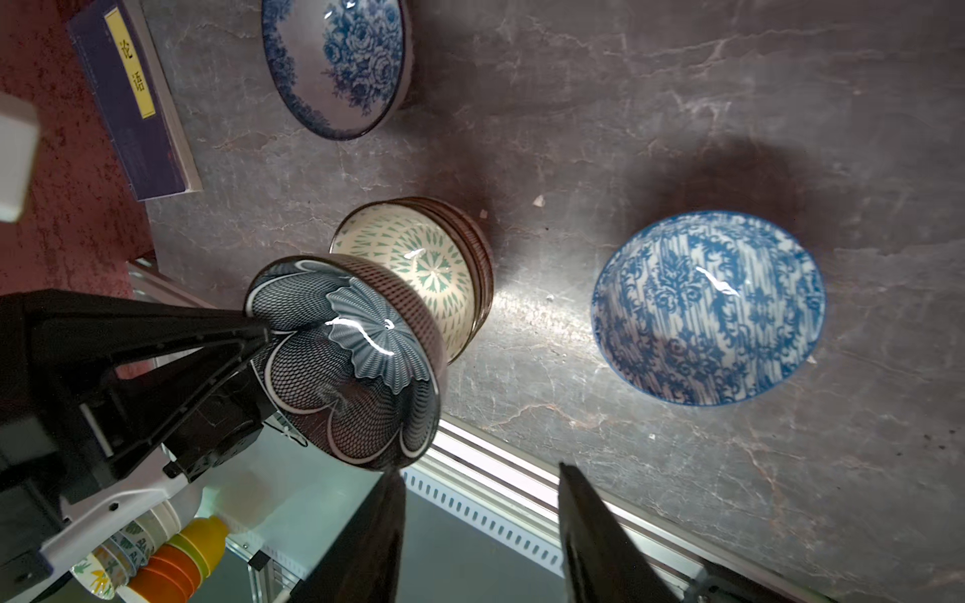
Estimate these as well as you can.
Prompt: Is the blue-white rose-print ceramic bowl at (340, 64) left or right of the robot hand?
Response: Left

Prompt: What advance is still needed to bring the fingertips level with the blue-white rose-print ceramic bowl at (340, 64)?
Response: ~26.1 cm

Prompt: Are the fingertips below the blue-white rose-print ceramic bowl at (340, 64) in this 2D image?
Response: Yes

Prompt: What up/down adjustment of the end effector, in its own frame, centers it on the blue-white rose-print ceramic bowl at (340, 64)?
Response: 12.2 cm up

